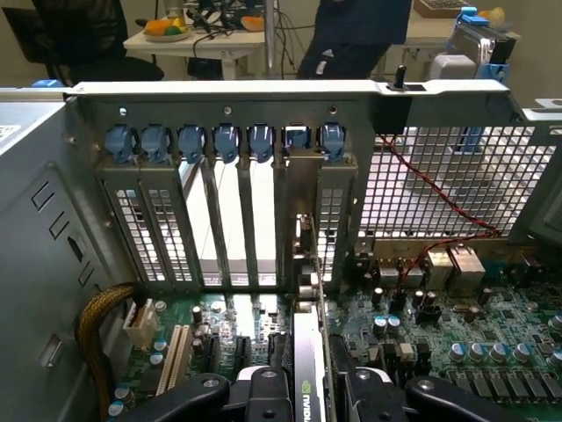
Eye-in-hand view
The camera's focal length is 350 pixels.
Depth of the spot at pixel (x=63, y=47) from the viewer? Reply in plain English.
Roughly 83.5 in.
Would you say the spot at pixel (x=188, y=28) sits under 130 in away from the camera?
yep
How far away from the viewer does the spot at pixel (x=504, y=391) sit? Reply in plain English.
Somewhere near 7.8 in.
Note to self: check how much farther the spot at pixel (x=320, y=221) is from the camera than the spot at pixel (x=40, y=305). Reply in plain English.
About 2.4 in further away.
